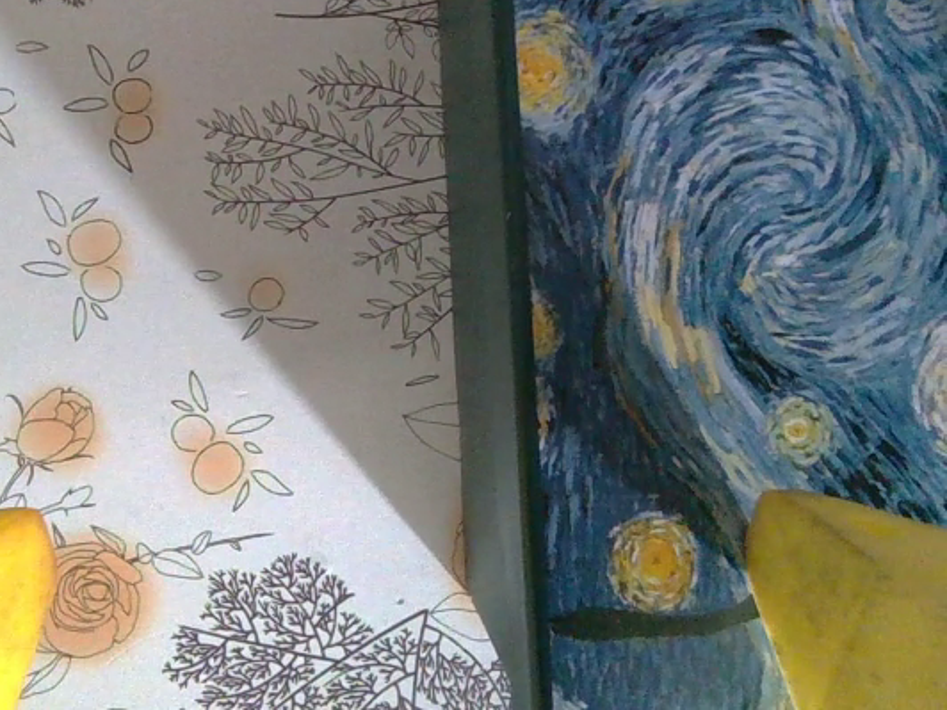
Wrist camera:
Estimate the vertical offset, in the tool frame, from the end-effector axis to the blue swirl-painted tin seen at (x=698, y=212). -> Shift 38 mm up.
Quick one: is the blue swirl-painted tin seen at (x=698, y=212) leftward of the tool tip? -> no
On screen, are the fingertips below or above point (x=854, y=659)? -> In the camera image, the fingertips are above point (x=854, y=659).
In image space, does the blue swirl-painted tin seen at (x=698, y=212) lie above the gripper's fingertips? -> Yes.
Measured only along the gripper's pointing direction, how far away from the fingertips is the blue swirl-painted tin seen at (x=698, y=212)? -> Something like 23 mm.
